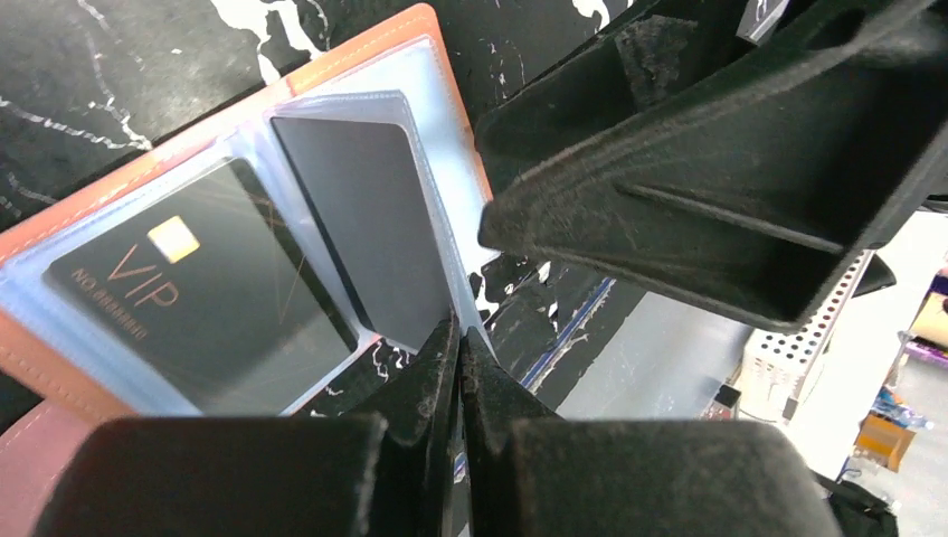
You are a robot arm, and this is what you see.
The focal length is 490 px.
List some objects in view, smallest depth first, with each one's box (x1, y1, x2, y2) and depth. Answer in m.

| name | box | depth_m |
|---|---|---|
| black VIP card | [272, 117, 452, 350] | 0.132 |
| black VIP card | [46, 160, 356, 414] | 0.144 |

